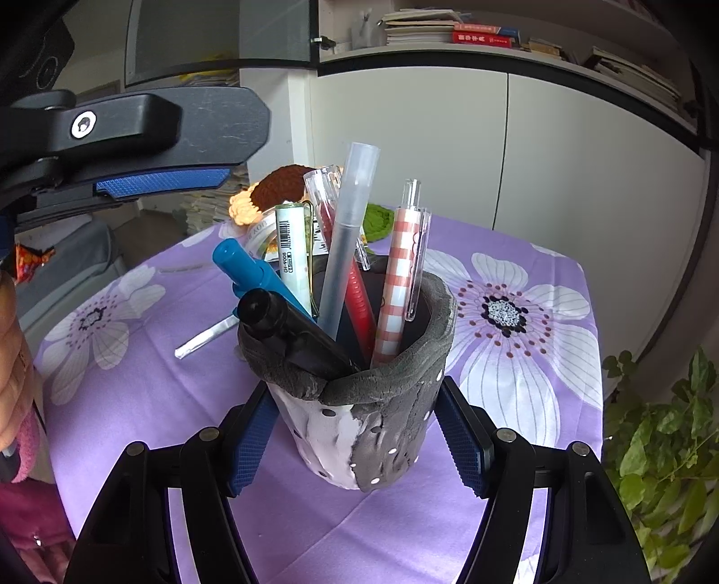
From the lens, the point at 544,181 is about 43.6 centimetres away.
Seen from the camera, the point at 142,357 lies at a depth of 19.2 centimetres.
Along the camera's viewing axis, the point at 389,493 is 11.9 centimetres out.
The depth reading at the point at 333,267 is 9.1 centimetres.
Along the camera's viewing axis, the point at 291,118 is 61.0 centimetres out.
